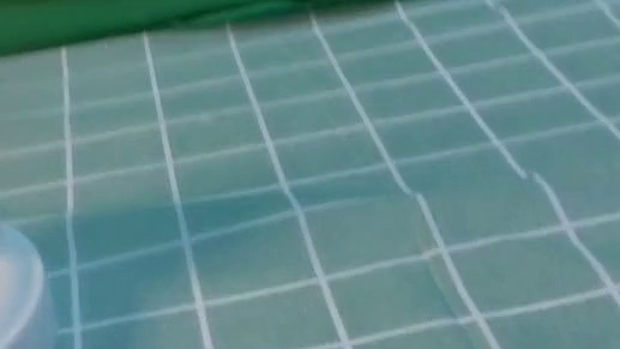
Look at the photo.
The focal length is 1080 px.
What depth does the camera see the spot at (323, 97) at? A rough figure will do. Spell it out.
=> Five hundred fifty-three millimetres.
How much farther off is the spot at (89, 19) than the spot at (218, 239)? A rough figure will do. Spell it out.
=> One hundred eighty-nine millimetres.
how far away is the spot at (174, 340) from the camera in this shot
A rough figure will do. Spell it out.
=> Three hundred ninety-four millimetres.
